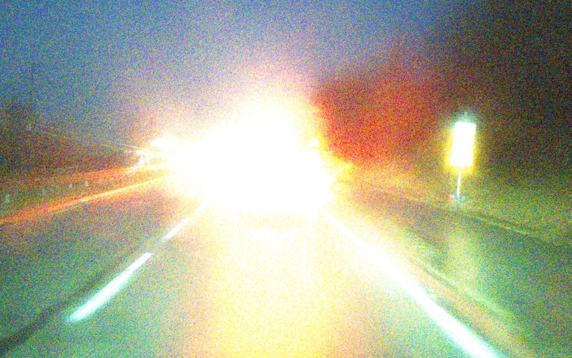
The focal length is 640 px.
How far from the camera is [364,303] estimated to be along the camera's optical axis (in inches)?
261

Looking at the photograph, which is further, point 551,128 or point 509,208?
point 551,128

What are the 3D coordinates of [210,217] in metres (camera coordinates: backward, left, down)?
(-14.93, 1.75, 0.84)

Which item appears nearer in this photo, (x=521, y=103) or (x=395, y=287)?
(x=395, y=287)

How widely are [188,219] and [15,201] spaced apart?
16.7ft

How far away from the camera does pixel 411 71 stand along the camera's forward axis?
64.4ft

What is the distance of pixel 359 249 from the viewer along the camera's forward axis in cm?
1020

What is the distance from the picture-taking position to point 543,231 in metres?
12.4

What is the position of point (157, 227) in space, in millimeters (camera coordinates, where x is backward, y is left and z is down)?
(-13023, 2582, 921)

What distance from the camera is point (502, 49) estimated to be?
20536 millimetres

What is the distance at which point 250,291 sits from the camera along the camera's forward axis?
277 inches

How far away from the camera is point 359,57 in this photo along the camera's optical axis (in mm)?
57203

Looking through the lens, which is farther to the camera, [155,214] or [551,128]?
[551,128]

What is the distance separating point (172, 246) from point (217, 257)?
114 cm

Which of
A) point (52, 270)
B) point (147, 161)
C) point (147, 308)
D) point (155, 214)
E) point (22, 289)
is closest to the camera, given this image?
point (147, 308)

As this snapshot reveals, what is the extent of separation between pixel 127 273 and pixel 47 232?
172 inches

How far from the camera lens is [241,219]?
14.5 m

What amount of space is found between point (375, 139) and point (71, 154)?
29633 millimetres

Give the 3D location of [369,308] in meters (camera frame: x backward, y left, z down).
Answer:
(-6.47, -0.84, 1.24)

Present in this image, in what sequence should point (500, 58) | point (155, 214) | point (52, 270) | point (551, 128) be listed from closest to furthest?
point (52, 270) < point (155, 214) < point (551, 128) < point (500, 58)

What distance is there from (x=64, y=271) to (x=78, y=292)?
135 cm

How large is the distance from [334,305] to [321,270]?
70.1 inches

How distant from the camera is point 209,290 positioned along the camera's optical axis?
711 cm
